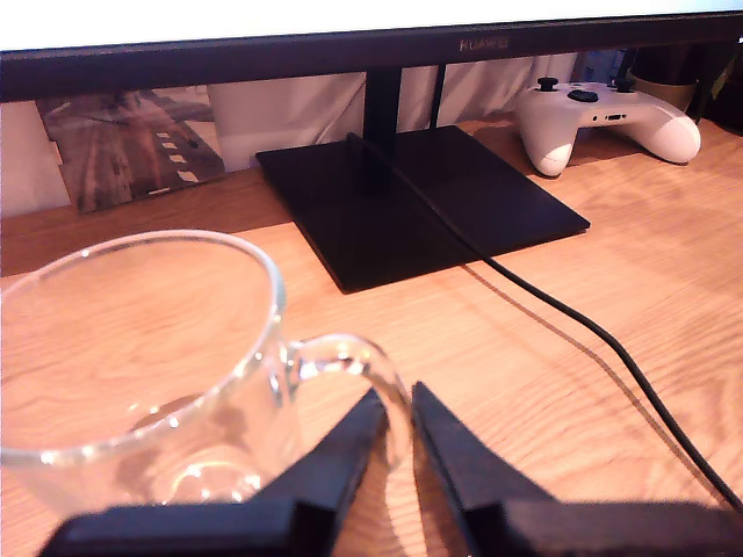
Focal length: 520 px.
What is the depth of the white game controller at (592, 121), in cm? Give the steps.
Actual size ~ 14.0 cm
Edges: (521, 129), (682, 113)
Size in the image = sqrt((682 - 521)**2 + (129 - 113)**2) = 162 px
Depth = focal length * actual size / size in the image = 520 * 14.0 / 162 = 44.9 cm
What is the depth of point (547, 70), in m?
0.54
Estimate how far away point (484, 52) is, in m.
0.28
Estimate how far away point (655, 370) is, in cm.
25.9
